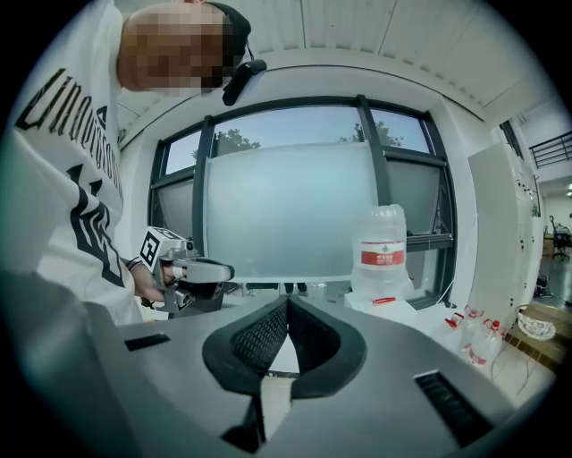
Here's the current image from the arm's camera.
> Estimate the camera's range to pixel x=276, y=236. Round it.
Maybe 121cm.
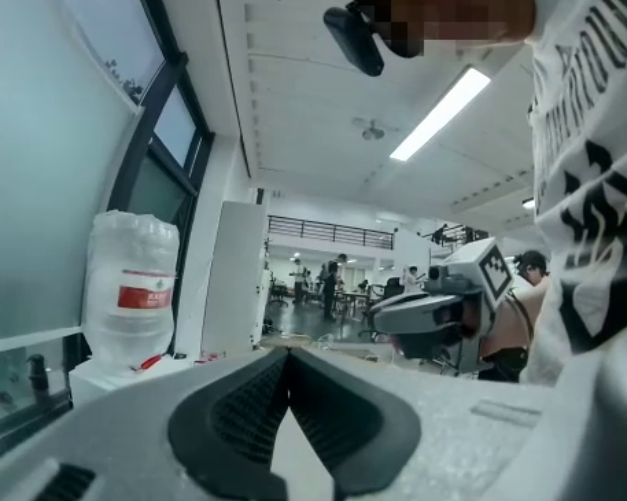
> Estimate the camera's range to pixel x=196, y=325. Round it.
Maybe 170cm.
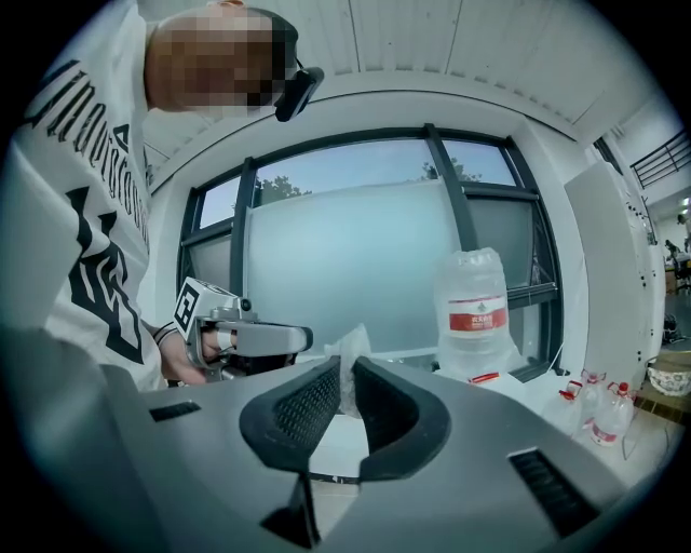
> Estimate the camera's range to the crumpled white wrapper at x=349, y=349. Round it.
Maybe 10cm.
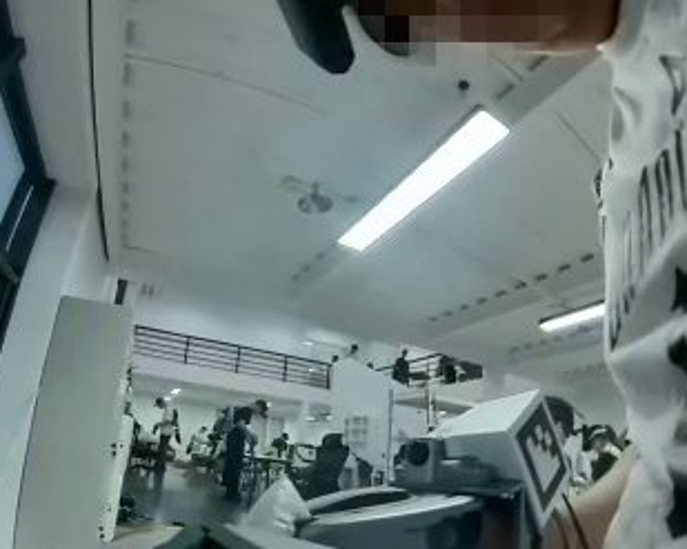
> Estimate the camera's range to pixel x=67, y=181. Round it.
Maybe 173cm.
